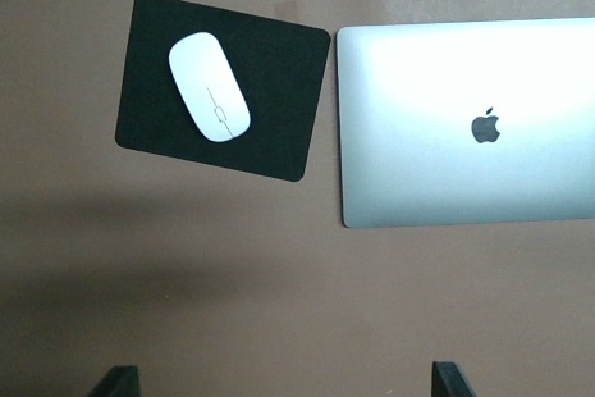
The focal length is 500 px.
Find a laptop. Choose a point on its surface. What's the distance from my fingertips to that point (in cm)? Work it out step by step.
Where the fingertips would meet: at (288, 375), depth ≈ 16.4 cm
Laptop: at (474, 121), depth ≈ 52.2 cm
Forward = object depth - fingertip depth = 52.2 - 16.4 = 35.8 cm
Right of the fingertips ≈ 17.3 cm
Down from the fingertips ≈ -13.2 cm
Total distance = √(forward² + right² + down²) = √(35.8² + 17.3² + (-13.2)²) = 41.9 cm
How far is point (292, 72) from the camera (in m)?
0.518
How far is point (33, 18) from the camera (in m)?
0.511
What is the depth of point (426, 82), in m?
0.515
